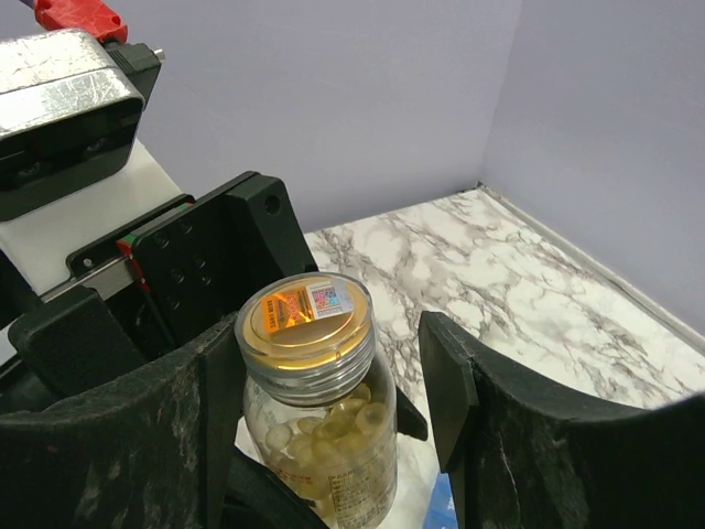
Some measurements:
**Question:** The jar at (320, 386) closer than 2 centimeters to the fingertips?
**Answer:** No

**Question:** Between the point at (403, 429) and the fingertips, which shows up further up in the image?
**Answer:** The fingertips

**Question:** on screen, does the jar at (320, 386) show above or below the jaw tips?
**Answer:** Below

